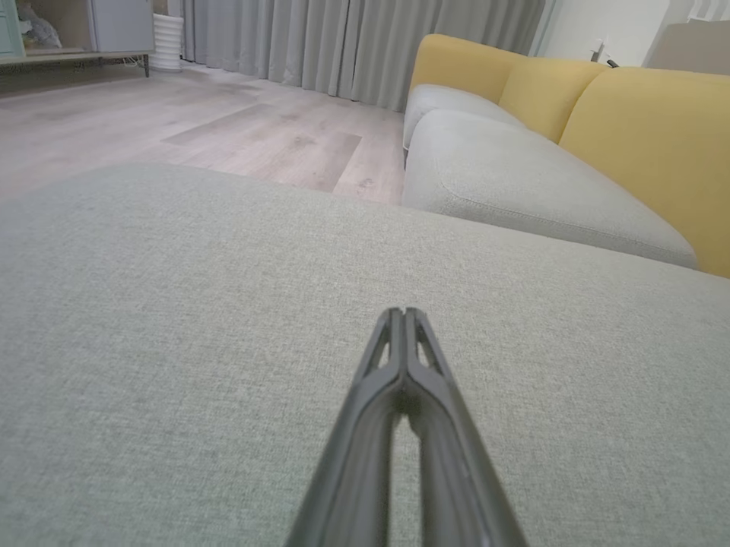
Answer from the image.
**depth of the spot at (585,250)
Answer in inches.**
~16.4 in

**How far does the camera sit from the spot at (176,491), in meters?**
~0.140 m

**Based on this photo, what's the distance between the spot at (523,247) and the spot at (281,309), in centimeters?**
~26.4 cm

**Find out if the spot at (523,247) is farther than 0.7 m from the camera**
no

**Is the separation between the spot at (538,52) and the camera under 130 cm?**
no

